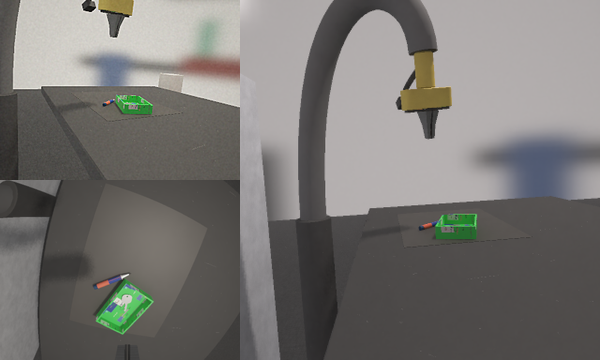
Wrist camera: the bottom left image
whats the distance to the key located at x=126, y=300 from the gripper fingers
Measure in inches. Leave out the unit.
9
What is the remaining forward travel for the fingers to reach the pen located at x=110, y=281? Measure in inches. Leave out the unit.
8
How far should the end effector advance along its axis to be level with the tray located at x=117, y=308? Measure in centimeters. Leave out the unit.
19
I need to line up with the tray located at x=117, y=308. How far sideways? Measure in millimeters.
left: 25
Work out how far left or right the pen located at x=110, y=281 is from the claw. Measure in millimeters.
left: 38
